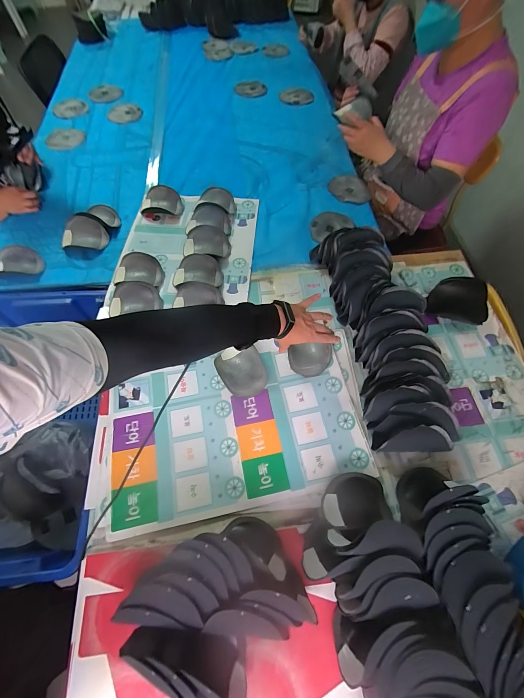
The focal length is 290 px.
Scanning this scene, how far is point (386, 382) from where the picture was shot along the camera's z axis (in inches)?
23.42

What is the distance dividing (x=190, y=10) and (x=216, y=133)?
133.5 centimetres

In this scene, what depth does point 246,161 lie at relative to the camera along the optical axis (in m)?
1.126

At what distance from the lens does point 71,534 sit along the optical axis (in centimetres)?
65.9

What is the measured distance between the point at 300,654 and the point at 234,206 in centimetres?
110.7

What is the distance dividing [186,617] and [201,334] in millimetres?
423

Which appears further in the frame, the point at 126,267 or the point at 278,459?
the point at 126,267

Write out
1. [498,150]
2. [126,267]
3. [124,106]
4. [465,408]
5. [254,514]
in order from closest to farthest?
[254,514] < [465,408] < [126,267] < [498,150] < [124,106]

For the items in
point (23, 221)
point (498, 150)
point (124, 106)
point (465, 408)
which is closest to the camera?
point (465, 408)

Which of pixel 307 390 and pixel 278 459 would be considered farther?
pixel 307 390

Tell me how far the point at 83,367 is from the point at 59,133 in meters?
1.521

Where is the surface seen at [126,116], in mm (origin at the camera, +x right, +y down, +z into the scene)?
(-598, -1028, 1290)

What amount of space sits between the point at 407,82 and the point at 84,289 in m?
1.334

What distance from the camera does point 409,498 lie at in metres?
0.556

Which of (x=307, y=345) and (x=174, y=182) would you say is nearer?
(x=307, y=345)

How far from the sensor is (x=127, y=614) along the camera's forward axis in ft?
1.425

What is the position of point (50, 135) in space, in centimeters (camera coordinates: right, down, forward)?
(-89.4, -90.1, 123.1)

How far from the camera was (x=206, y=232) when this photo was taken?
2.838 ft

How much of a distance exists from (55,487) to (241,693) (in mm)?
536

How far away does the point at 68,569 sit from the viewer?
0.552m

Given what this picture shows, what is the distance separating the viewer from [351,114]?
0.973 meters

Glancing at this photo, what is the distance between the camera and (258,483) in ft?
1.928

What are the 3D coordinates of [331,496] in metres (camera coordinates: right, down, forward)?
(0.133, 0.281, 0.558)
